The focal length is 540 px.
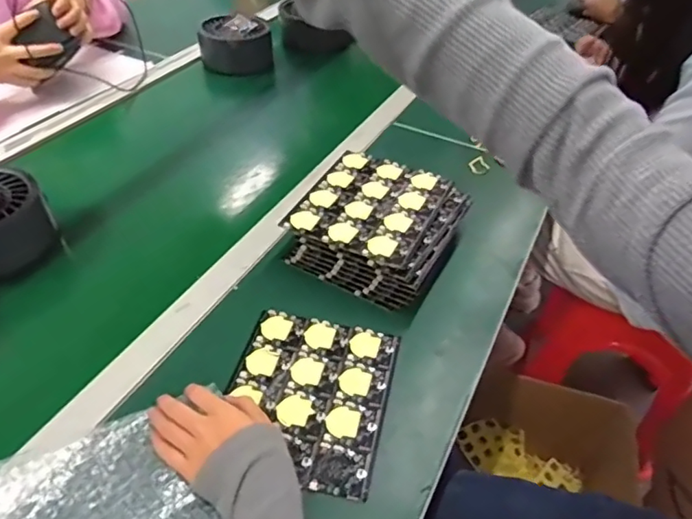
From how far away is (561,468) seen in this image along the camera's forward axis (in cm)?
117.6

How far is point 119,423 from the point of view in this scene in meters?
0.51

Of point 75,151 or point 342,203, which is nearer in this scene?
point 342,203

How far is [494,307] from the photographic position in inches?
25.78

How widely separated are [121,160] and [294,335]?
28.58 inches

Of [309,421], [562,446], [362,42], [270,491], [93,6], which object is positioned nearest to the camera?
[362,42]

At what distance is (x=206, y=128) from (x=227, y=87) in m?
0.10

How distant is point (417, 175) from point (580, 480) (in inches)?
35.64

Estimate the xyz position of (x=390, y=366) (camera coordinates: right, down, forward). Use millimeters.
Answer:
(47, 114, 568)

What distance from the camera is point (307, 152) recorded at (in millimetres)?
1239

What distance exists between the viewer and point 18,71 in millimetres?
915

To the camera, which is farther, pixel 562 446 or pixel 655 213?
pixel 562 446

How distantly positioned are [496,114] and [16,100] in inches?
37.81

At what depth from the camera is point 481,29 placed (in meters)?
0.28

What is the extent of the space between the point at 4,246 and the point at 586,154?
0.64m

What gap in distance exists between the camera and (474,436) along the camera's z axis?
1.26 m

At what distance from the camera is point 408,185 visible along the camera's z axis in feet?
2.29

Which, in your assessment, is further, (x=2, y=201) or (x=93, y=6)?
(x=93, y=6)

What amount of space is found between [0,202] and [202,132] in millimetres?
563

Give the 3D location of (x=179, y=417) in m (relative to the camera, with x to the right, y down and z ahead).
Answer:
(-0.145, 0.138, 0.482)

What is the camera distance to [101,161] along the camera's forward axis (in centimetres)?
111.2

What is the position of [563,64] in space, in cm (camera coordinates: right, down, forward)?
(11.8, -10.5, 28.4)

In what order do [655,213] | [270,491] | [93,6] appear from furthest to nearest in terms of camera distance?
1. [93,6]
2. [270,491]
3. [655,213]
